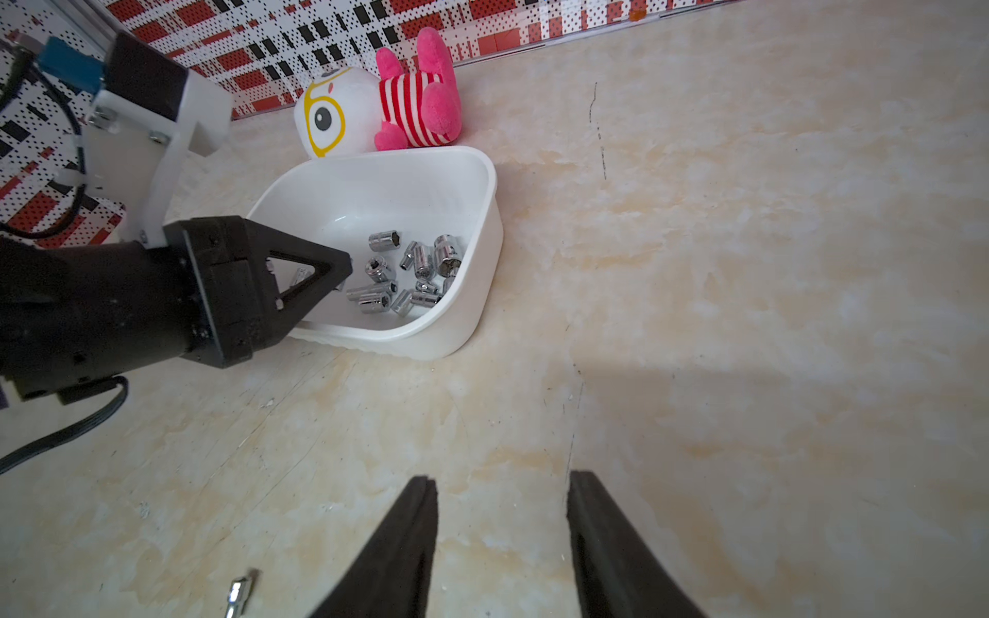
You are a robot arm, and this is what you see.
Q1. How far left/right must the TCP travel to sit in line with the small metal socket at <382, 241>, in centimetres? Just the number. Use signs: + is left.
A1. 11.3

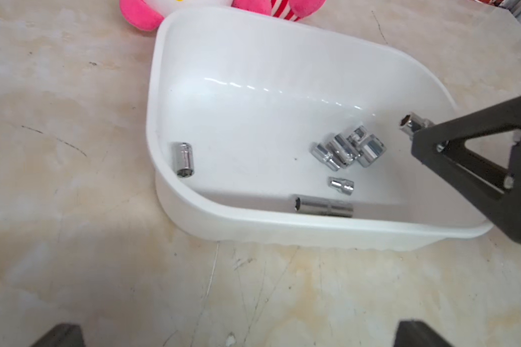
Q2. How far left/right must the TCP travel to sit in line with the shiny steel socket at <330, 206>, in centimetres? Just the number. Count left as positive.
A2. -7.2

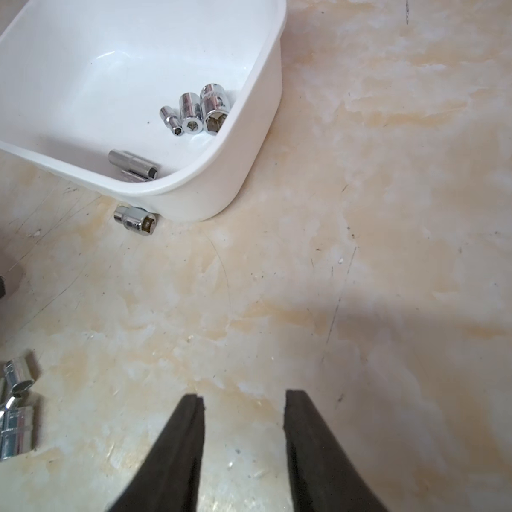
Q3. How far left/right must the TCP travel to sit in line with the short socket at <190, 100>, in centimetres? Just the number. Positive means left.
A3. 4.1

